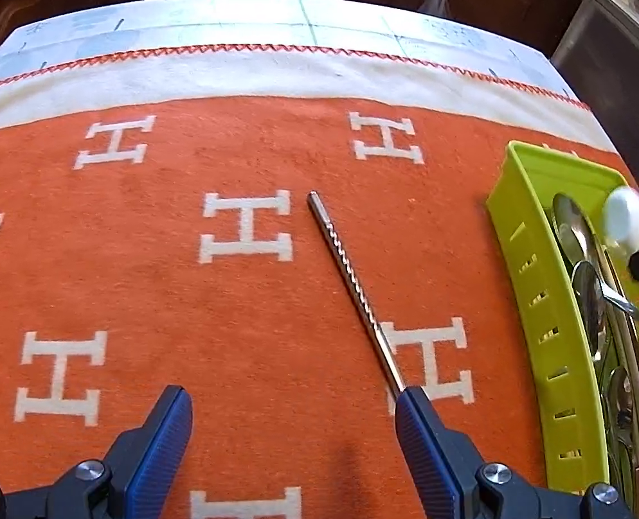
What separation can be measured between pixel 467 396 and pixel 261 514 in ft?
0.358

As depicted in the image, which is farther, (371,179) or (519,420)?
(371,179)

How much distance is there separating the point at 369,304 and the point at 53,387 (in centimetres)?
15.5

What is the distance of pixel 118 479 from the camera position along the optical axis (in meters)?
0.067

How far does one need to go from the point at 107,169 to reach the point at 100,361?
0.117 metres

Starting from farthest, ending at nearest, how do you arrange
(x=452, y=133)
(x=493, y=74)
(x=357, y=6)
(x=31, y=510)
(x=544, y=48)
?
(x=544, y=48), (x=357, y=6), (x=493, y=74), (x=452, y=133), (x=31, y=510)

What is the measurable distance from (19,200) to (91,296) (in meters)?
0.092

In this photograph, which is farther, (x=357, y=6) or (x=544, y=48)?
(x=544, y=48)

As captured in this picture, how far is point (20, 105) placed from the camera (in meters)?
0.229

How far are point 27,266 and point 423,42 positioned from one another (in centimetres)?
38.9

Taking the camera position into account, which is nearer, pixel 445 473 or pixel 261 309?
pixel 445 473

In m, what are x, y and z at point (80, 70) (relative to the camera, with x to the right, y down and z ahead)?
(-0.190, -0.161, 0.256)

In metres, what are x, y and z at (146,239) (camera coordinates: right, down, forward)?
(-0.087, -0.011, 0.188)

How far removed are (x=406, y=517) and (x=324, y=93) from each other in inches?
10.38

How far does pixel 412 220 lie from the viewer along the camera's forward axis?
22.1 centimetres

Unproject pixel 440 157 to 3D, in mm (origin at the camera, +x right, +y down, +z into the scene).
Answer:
(81, -69, 253)

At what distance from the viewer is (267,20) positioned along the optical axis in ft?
1.069

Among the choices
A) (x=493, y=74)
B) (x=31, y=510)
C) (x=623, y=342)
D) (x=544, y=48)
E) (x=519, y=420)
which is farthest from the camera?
(x=544, y=48)

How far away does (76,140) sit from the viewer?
21.6 centimetres

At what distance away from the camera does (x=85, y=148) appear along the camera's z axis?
213 mm

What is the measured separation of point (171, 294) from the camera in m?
0.176

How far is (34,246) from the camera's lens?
0.574 feet

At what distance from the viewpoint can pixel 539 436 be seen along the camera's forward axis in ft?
0.552
